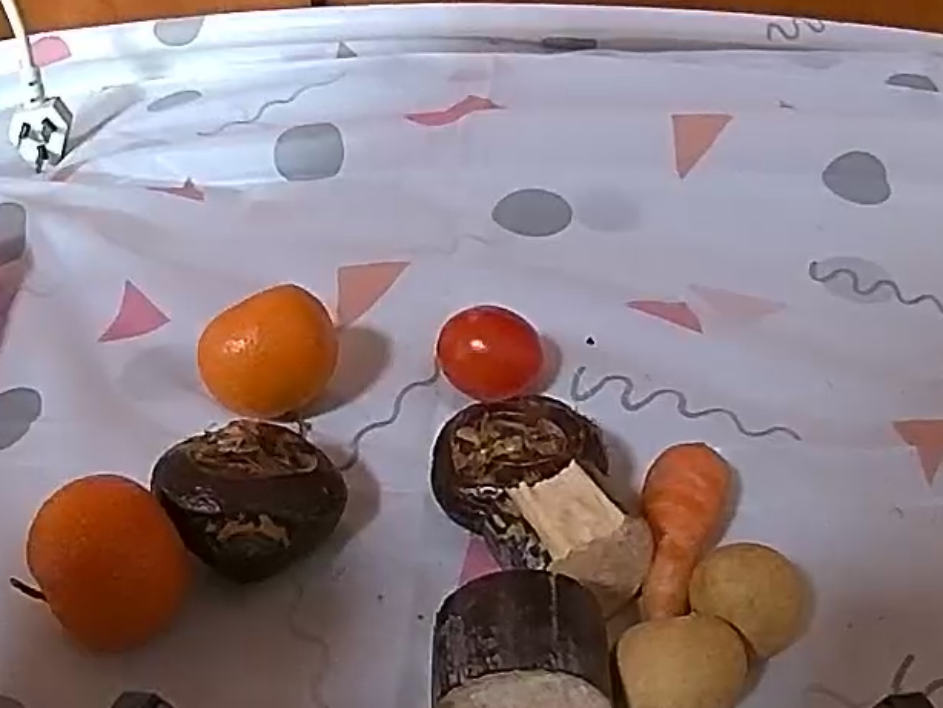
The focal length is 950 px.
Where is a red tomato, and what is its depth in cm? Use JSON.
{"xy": [492, 349], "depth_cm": 26.9}
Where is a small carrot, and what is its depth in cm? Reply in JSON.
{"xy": [681, 522], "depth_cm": 22.3}
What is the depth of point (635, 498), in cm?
24.4
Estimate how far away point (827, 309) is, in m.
0.314
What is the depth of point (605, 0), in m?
0.496
